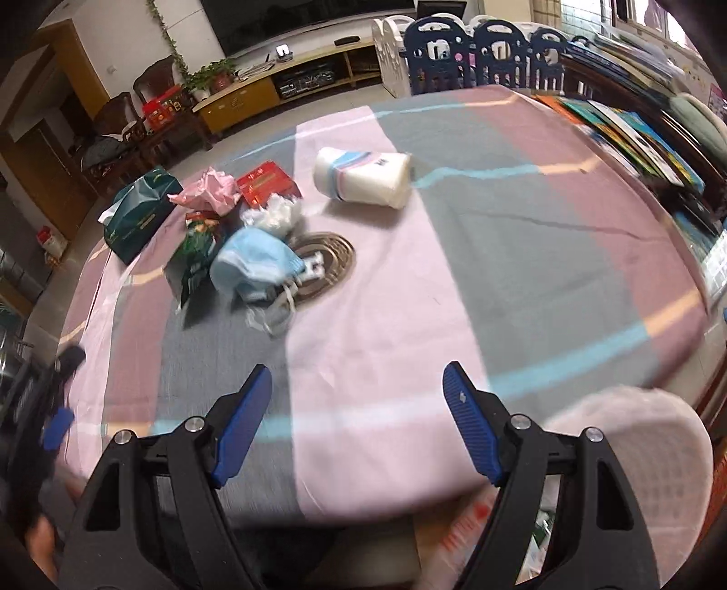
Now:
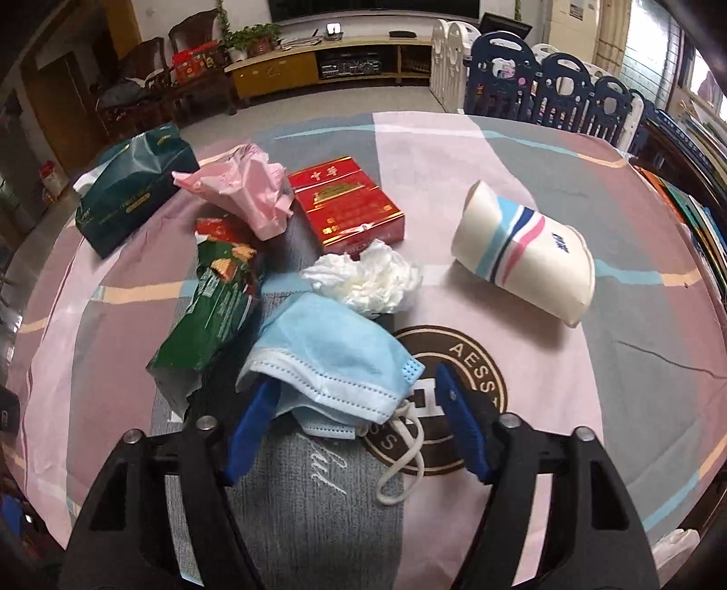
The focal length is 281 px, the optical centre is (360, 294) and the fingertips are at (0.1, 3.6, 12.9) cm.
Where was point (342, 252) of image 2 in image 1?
[259, 207]
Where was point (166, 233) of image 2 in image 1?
[168, 236]
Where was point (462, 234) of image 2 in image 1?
[316, 179]
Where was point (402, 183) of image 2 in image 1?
[309, 165]
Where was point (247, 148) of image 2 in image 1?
[208, 170]
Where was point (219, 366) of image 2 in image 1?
[202, 282]
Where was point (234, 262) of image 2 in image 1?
[205, 226]
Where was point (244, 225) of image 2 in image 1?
[212, 212]
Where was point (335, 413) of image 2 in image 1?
[257, 283]
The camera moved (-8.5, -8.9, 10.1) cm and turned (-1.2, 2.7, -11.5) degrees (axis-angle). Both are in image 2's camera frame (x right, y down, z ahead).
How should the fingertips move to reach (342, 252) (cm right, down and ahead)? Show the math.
Same point in image 1: (259, 207)
Lens distortion: too large to triangulate
Depth ~ 17.3 cm
Right of the camera = (x - centre x) * depth / focal length = (342 - 360) * 17.3 / 281 = -1.1 cm
Down from the camera = (y - centre y) * depth / focal length = (252 - 294) * 17.3 / 281 = -2.6 cm
From the fingertips = (right, down, depth) - fingertips = (-1.1, -2.6, 17.3) - (0.1, 3.6, 12.9) = (-1.2, -6.2, 4.4) cm
Would closing now pinch that exact spot? no
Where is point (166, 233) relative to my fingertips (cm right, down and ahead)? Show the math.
Same point in image 1: (168, 236)
Lens distortion: too large to triangulate
Depth ~ 21.5 cm
Right of the camera ~ -18.4 cm
Down from the camera ~ -5.8 cm
From the fingertips = (right, down, depth) - fingertips = (-18.4, -5.8, 21.5) - (0.1, 3.6, 12.9) = (-18.5, -9.4, 8.6) cm
Would closing now pinch that exact spot? no
